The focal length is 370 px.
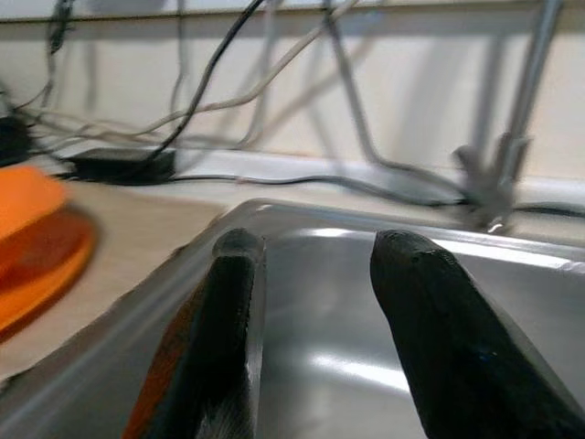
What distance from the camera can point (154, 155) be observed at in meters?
0.493

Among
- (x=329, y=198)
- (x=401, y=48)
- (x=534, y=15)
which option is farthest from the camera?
(x=329, y=198)

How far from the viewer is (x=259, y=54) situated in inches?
15.63

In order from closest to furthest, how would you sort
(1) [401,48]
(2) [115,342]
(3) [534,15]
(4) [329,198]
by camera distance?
(2) [115,342]
(3) [534,15]
(1) [401,48]
(4) [329,198]

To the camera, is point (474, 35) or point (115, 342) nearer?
point (115, 342)

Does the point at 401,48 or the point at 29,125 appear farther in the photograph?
the point at 29,125

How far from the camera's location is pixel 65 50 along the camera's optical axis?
49.2 cm

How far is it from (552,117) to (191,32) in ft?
1.246

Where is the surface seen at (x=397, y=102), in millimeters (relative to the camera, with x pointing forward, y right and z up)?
(375, 111, 113)

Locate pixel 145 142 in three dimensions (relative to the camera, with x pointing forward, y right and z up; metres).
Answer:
(0.500, -0.195, 0.097)

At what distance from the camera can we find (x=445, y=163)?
380 mm

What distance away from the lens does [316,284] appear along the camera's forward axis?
35.9 cm

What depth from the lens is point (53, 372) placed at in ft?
0.710

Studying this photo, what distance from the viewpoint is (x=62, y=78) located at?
0.512m

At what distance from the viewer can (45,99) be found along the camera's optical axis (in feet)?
1.772

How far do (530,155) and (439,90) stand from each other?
4.21 inches

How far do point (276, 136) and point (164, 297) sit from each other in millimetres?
226

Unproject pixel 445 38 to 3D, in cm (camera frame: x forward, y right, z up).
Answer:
(33.9, 14.6, 16.2)

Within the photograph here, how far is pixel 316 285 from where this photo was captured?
359mm

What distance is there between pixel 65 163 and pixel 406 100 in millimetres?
485

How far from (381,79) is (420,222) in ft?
0.492

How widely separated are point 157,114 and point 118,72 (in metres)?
0.073

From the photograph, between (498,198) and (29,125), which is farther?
(29,125)
